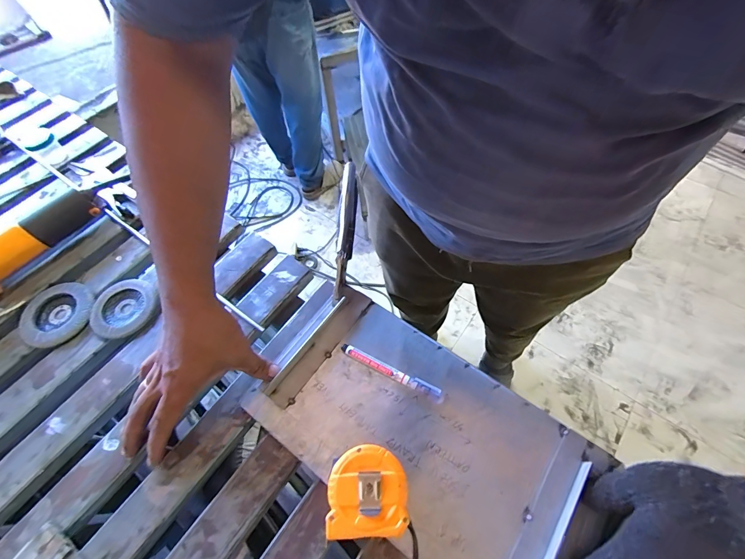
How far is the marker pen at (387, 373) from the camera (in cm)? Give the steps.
Edge pixels: (341, 346), (442, 397)
Physical size parallel to the image plane ≈ 13.6 cm
Apparent size = √((442 − 341)² + (397 − 346)²) = 113 px
Focal length ≈ 350 px
Depth = focal length × physical size / apparent size = 350 × 13.6 / 113 = 42.1 cm
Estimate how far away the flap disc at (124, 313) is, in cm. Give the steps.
Edge pixels: (90, 310), (159, 310)
Physical size parallel to the image plane ≈ 9.5 cm
Apparent size = 159 − 90 = 69 px
Depth = focal length × physical size / apparent size = 350 × 9.5 / 69 = 48.2 cm
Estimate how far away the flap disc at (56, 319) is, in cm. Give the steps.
Edge pixels: (22, 340), (91, 290)
Physical size parallel to the image plane ≈ 11.7 cm
Apparent size = √((91 − 22)² + (340 − 290)²) = 85 px
Depth = focal length × physical size / apparent size = 350 × 11.7 / 85 = 48.2 cm
